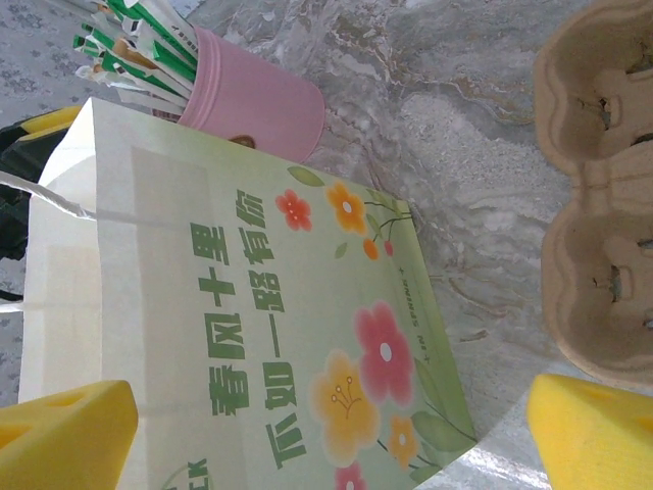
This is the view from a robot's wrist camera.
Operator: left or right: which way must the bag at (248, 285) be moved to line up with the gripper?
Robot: Right.
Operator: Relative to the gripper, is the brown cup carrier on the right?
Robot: Yes.
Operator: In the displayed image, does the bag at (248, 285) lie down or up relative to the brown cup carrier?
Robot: Down.
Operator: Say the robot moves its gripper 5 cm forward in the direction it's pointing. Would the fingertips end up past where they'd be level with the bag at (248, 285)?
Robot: No.
